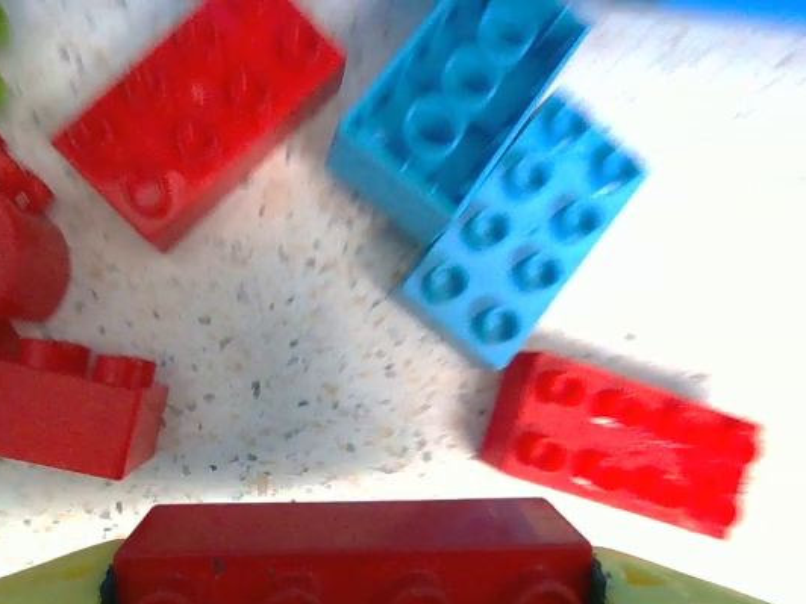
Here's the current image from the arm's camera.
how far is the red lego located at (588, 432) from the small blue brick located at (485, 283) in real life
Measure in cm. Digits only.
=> 4.4
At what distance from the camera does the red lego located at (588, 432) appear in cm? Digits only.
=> 14.3
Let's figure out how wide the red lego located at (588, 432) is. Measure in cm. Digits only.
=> 3.1
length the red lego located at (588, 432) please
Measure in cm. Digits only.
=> 6.3
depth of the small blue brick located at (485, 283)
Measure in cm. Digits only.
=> 13.9
